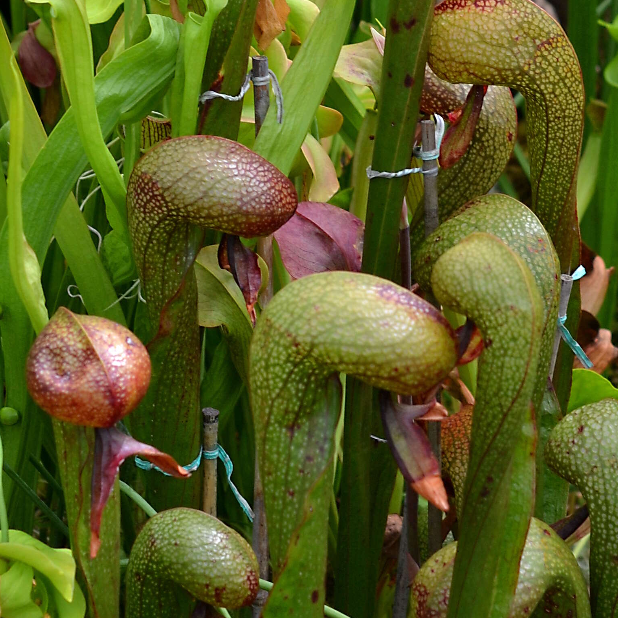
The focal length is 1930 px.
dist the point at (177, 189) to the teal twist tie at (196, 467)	6 inches
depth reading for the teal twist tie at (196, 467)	28 inches
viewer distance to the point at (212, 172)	24 inches
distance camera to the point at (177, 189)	24 inches
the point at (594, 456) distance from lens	26 inches
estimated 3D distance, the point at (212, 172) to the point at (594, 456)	7 inches
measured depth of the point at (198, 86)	27 inches
